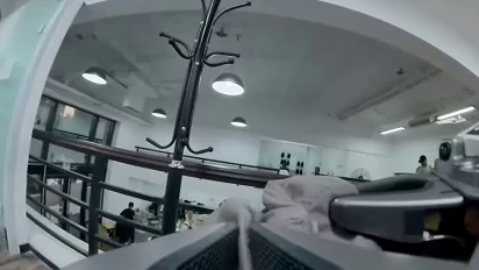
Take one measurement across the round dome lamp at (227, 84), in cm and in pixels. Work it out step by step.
Actual span ≈ 47.2 cm
Edges: (212, 84), (242, 84)
Apparent span = 242 - 212 = 30 px
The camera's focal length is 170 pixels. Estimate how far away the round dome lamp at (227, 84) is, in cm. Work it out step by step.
Distance from the camera = focal length × actual span / apparent span = 170 × 47.2 / 30 = 267.5 cm
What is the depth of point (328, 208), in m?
0.141
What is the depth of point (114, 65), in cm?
385.3
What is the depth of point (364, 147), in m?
5.817
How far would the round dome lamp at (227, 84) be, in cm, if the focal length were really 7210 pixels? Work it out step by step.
Distance from the camera = focal length × actual span / apparent span = 7210 × 47.2 / 30 = 11343.7 cm
